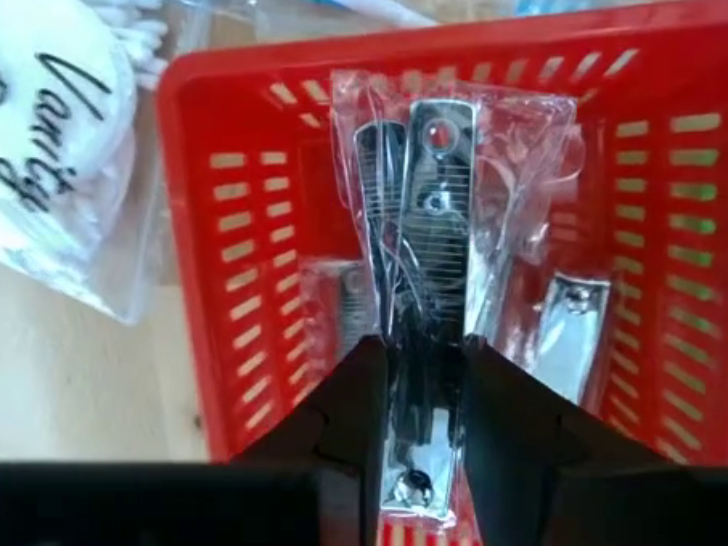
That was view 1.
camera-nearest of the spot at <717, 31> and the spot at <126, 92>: the spot at <717, 31>
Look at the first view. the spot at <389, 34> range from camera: 9.6 centimetres
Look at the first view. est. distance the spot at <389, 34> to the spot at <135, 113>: 8.9 centimetres
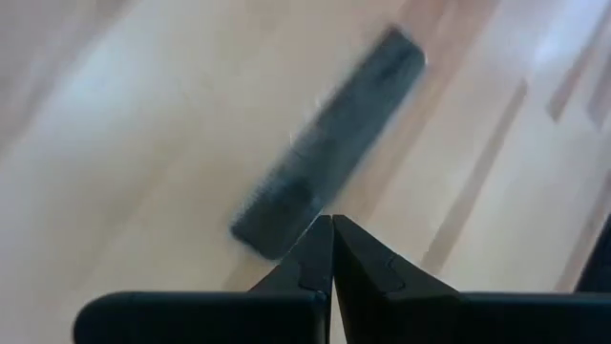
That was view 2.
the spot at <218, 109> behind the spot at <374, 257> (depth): 5.2 centimetres
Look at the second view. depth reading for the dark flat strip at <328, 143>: 14.4 centimetres
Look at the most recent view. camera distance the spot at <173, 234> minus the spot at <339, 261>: 3.6 centimetres
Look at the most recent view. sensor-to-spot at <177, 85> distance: 11.8 centimetres
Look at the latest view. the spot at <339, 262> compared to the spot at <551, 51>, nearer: the spot at <339, 262>
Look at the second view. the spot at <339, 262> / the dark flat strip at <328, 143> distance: 6.9 centimetres
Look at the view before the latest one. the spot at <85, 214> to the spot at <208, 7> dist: 6.9 centimetres
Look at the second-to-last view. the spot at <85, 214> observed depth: 15.0 centimetres
